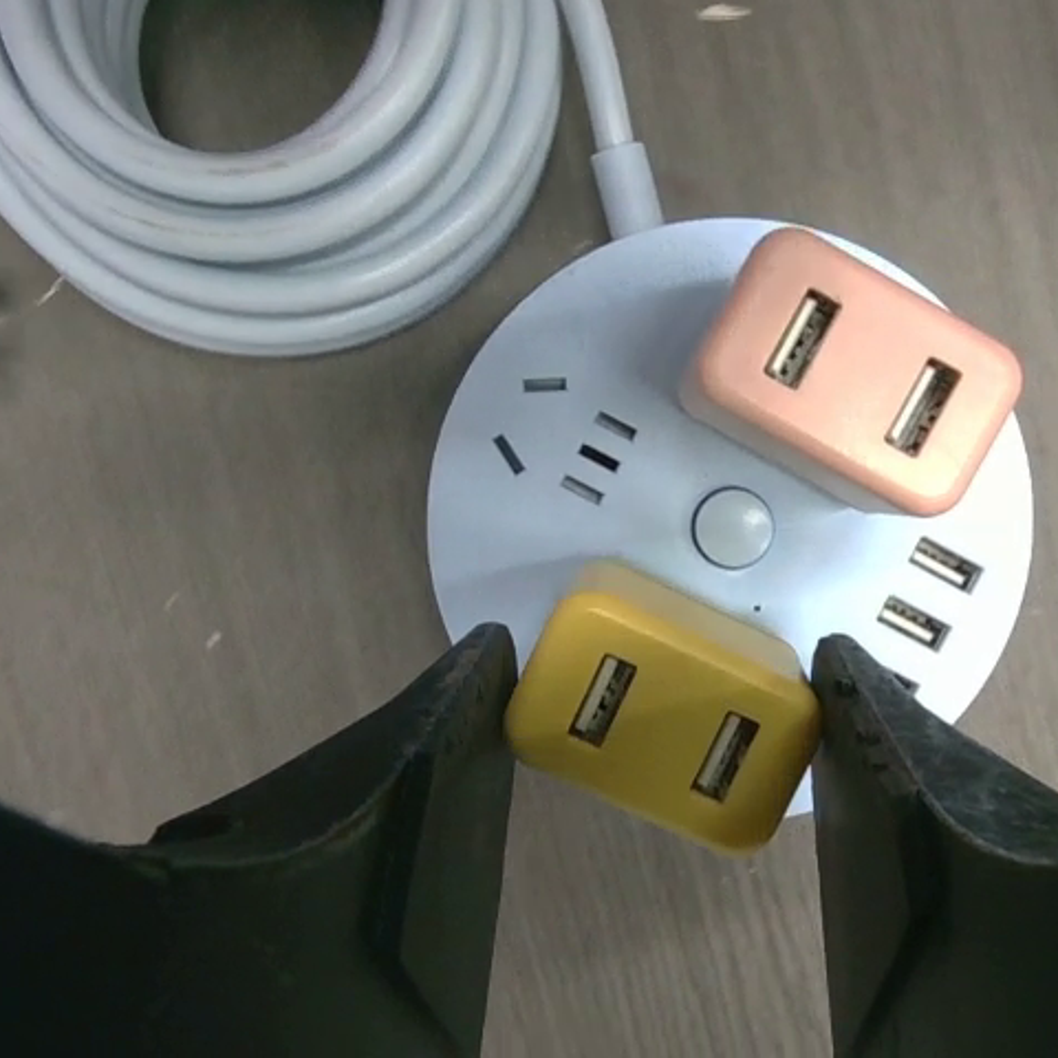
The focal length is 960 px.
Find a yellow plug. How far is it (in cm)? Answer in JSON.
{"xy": [662, 715], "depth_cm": 12.5}
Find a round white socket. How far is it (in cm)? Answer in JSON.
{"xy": [585, 474], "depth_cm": 17.0}
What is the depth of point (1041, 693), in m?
0.203
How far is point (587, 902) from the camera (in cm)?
20.4
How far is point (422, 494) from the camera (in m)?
0.195
